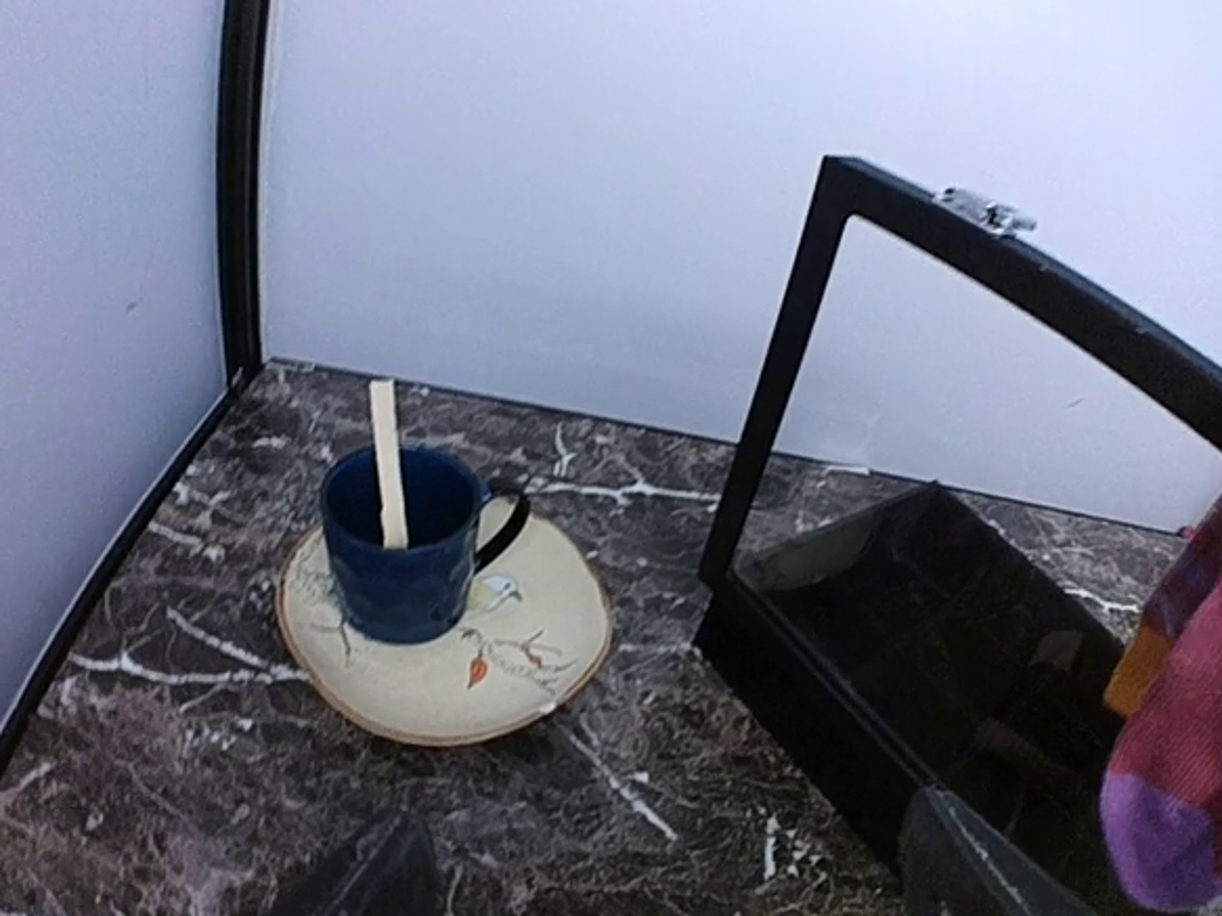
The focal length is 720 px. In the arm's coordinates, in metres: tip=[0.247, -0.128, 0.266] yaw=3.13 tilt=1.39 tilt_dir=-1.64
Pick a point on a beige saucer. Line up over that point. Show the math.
Beige saucer: pixel (529, 642)
Going straight down, the gripper lands: below the picture
Error right in the picture ≈ -0.017 m
Error up in the picture ≈ 0.238 m
Picture right, in the arm's axes = (cos(yaw), sin(yaw)) = (cos(3.13), sin(3.13)) = (-1.000, 0.012)
Picture up, in the arm's axes = (-sin(yaw), cos(yaw)) = (-0.012, -1.000)
Move = error right × picture right + error up × picture up = -0.017 × (-1.000, 0.012) + 0.238 × (-0.012, -1.000) = (0.014, -0.238) m
New position = tip + move = (0.247, -0.128) + (0.014, -0.238) = (0.261, -0.366) m
Length of the move = √(0.014² + (-0.238)²) = 0.238 m
Lined up already (within 0.02 m)? 0.238 ≥ 0.02, so no
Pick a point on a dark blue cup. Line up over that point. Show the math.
Dark blue cup: pixel (403, 596)
Going straight down, the gripper lands: below the picture
Error right in the picture ≈ -0.087 m
Error up in the picture ≈ 0.209 m
Picture right, in the arm's axes = (cos(yaw), sin(yaw)) = (cos(3.13), sin(3.13)) = (-1.000, 0.012)
Picture up, in the arm's axes = (-sin(yaw), cos(yaw)) = (-0.012, -1.000)
Move = error right × picture right + error up × picture up = -0.087 × (-1.000, 0.012) + 0.209 × (-0.012, -1.000) = (0.084, -0.210) m
New position = tip + move = (0.247, -0.128) + (0.084, -0.210) = (0.331, -0.338) m
Length of the move = √(0.084² + (-0.210)²) = 0.226 m
Lined up already (within 0.02 m)? 0.226 ≥ 0.02, so no
